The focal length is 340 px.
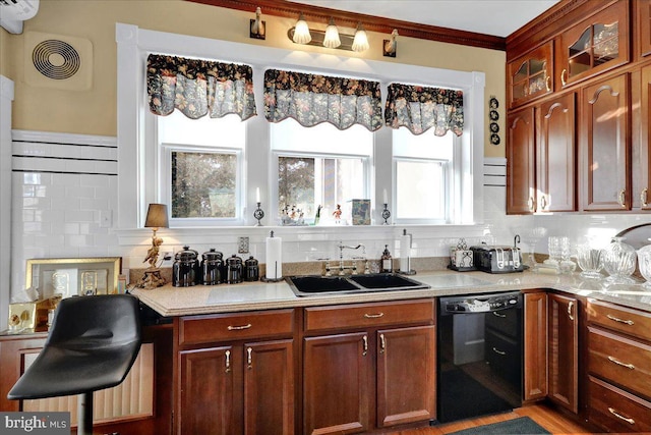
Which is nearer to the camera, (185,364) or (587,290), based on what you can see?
(185,364)

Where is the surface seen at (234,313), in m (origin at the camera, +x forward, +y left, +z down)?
(1.83, 0.50, 0.52)

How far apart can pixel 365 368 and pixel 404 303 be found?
18.1 inches

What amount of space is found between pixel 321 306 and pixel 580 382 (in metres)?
1.77

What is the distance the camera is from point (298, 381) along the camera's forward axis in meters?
1.94

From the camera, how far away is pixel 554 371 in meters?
2.35

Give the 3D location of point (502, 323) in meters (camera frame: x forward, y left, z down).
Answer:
(2.29, -1.21, 0.72)

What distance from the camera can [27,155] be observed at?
2.13 m

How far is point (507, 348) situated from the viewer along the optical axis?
230cm

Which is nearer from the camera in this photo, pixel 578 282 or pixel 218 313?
pixel 218 313

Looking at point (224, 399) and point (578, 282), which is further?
point (578, 282)

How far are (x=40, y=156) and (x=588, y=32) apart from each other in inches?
153

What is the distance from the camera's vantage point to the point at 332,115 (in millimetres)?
2684

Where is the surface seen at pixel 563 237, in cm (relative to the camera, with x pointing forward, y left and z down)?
(282, -200, 17)

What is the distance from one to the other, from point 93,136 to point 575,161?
11.2 feet

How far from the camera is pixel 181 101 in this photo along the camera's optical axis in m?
2.38

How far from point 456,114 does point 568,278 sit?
160cm

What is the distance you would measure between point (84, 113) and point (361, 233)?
7.00ft

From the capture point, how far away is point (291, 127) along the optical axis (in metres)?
2.71

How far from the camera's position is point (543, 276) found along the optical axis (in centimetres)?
261

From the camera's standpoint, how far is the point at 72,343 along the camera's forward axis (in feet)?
5.74
